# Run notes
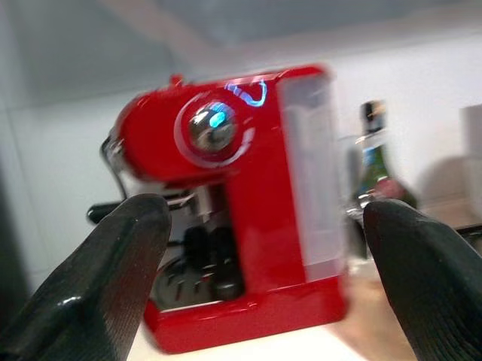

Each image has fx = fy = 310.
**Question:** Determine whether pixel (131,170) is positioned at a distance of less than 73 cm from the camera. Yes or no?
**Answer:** Yes

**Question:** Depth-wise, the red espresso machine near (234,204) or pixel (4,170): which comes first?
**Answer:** The red espresso machine near (234,204)

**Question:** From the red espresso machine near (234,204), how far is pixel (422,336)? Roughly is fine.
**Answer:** Approximately 25 cm

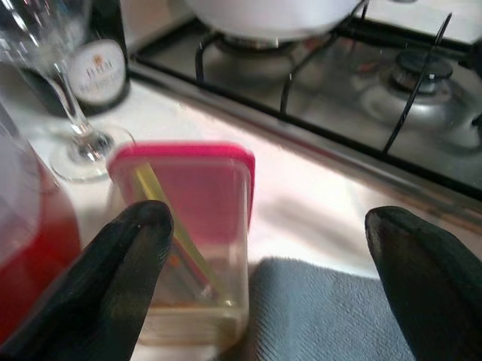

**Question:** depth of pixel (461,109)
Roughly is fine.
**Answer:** Approximately 30 cm

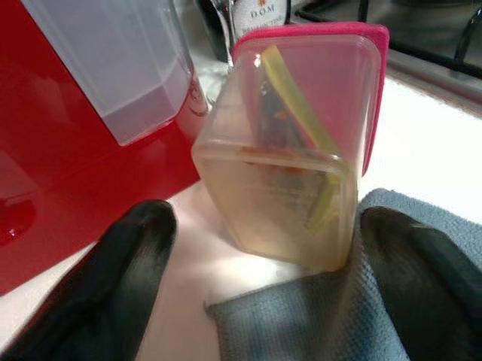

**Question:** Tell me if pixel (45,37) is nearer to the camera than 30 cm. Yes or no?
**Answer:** Yes

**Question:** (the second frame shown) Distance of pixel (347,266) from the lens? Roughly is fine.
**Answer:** Approximately 20 cm

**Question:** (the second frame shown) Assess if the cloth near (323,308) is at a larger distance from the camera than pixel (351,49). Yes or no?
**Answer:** No

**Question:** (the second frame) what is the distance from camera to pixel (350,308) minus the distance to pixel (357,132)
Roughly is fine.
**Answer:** Approximately -10 cm

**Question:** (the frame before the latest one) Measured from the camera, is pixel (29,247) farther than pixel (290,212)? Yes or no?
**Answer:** No

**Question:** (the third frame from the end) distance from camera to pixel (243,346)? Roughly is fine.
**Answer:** Approximately 33 cm

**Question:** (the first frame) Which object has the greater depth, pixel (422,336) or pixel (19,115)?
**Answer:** Pixel (19,115)

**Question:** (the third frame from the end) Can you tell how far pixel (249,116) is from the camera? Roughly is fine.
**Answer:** Approximately 30 cm

